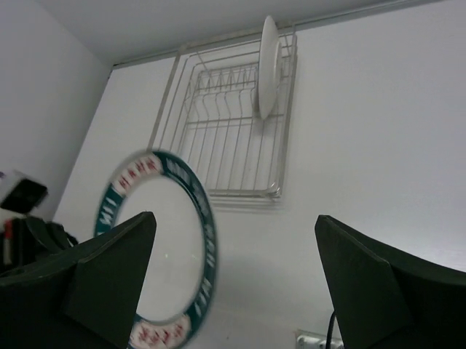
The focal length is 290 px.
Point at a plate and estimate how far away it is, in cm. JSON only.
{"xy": [271, 45], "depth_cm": 54.9}
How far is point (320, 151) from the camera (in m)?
0.592
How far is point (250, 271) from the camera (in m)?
0.552
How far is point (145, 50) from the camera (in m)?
1.011
